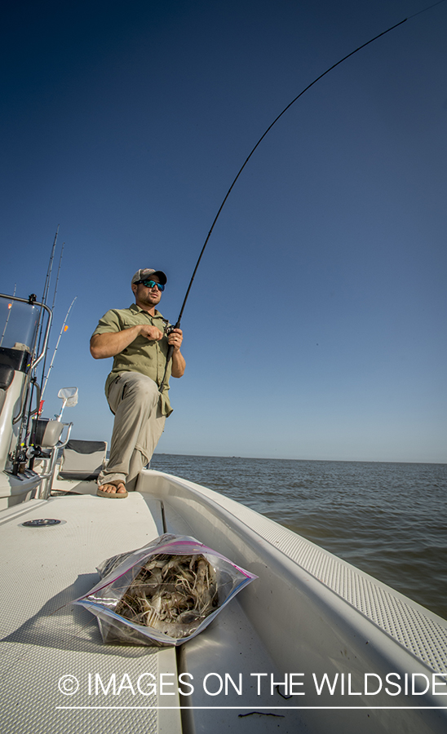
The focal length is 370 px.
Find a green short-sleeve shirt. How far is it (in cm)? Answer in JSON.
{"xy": [139, 348], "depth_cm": 261.6}
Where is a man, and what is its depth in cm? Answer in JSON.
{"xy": [135, 380], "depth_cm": 242.7}
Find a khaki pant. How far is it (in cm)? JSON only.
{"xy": [132, 427], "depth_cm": 237.5}
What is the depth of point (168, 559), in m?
1.104
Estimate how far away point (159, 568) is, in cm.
108.2
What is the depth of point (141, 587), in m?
1.052
